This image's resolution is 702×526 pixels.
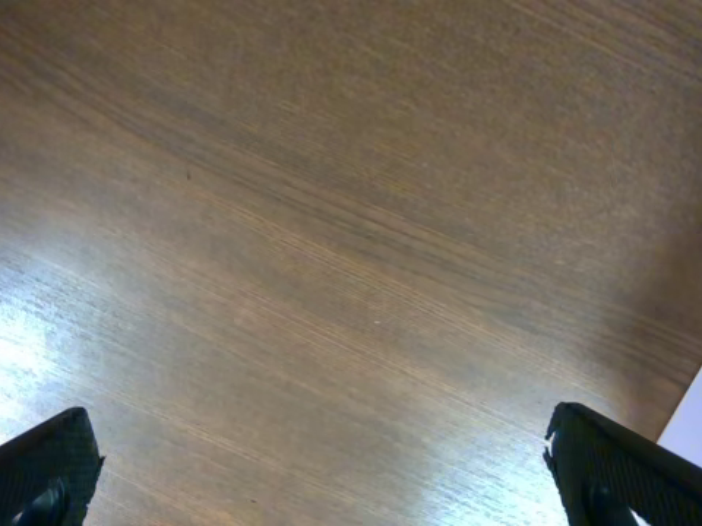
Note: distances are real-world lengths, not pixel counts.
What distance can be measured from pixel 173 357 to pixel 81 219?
114 millimetres

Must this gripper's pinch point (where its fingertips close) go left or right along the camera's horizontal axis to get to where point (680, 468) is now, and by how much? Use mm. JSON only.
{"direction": "right", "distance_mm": 52}

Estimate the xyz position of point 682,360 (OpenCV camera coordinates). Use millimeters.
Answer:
(212, 62, 311)

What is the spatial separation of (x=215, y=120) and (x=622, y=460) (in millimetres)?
286

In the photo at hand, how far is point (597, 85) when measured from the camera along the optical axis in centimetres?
28.6

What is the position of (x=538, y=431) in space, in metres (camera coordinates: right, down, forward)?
(0.126, 0.114, 0.324)

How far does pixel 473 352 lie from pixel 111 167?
0.270 metres

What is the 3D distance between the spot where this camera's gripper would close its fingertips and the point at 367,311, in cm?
22.2

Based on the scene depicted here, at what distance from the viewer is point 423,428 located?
1.076 ft

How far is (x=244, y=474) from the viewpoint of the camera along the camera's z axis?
0.341m

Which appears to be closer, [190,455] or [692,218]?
[692,218]

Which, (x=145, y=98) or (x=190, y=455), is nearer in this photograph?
(x=145, y=98)

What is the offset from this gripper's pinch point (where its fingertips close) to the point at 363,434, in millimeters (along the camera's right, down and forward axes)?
(14, 86, 236)

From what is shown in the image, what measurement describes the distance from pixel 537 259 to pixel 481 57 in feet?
0.420

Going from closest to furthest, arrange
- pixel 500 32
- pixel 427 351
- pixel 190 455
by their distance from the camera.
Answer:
pixel 500 32 → pixel 427 351 → pixel 190 455

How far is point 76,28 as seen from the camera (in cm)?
29.4

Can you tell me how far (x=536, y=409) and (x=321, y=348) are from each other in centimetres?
14.9

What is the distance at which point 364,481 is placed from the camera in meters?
0.337

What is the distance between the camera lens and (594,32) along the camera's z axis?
0.282 meters

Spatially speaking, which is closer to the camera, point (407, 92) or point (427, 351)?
point (407, 92)

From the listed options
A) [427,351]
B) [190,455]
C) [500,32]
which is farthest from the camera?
[190,455]

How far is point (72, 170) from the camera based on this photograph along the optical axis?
310 millimetres

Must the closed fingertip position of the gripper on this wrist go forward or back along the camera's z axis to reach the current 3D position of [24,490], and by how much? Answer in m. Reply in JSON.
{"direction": "back", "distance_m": 0.024}

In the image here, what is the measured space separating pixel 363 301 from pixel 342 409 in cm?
7.9

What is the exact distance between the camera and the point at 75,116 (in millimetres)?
304

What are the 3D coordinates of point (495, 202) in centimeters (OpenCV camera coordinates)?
(8.9, -3.8, 30.0)

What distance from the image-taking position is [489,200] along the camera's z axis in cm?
30.0
